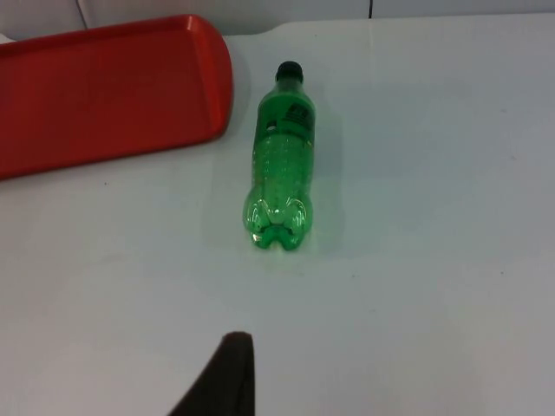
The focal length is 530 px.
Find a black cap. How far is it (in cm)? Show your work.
Location: (290, 68)
Endpoints: (277, 69), (302, 72)
Size in the image = √((302 − 277)² + (72 − 69)²) = 25 px
True size ≈ 2.9 cm
Distance = focal length × true size ÷ size in the image = 530 × 2.9 ÷ 25 = 61.5 cm
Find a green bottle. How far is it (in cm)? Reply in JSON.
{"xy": [278, 205], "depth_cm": 45.4}
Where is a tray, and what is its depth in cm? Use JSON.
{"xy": [141, 87], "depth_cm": 65.3}
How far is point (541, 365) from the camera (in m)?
0.403
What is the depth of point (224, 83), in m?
0.613
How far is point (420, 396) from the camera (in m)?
0.393
